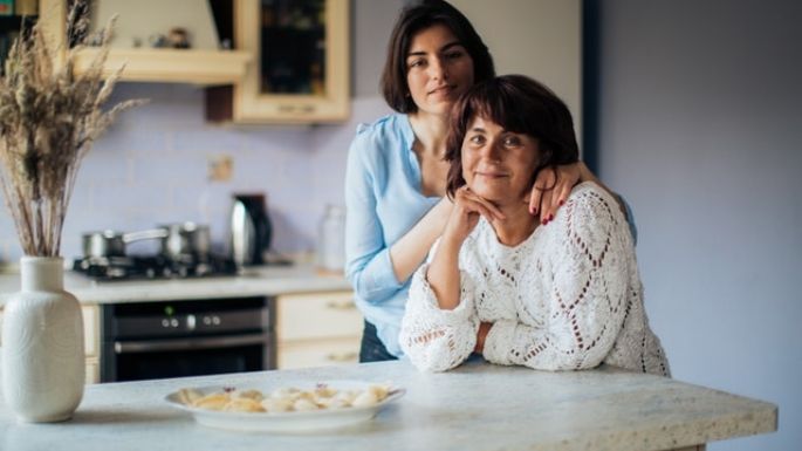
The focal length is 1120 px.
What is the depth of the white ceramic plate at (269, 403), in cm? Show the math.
Opposite edges: (166, 400), (404, 391)
Real size ≈ 35.7 cm
Apparent size = sqrt((404 - 166)^2 + (400 - 391)^2) = 238 px
Depth = focal length * real size / apparent size = 1120 * 35.7 / 238 = 168.0 cm
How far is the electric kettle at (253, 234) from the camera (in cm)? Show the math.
Opposite edges: (250, 193), (250, 266)
Real size ≈ 28.8 cm
Apparent size = 266 - 193 = 73 px
Depth = focal length * real size / apparent size = 1120 * 28.8 / 73 = 441.9 cm
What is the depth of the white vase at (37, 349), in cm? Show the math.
Opposite edges: (43, 257), (42, 422)
Real size ≈ 25.5 cm
Apparent size = sqrt((43 - 42)^2 + (422 - 257)^2) = 165 px
Depth = focal length * real size / apparent size = 1120 * 25.5 / 165 = 173.1 cm
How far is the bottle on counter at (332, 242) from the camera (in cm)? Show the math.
Opposite edges: (332, 204), (330, 272)
Real size ≈ 26.3 cm
Apparent size = sqrt((332 - 330)^2 + (272 - 204)^2) = 68 px
Depth = focal length * real size / apparent size = 1120 * 26.3 / 68 = 433.2 cm
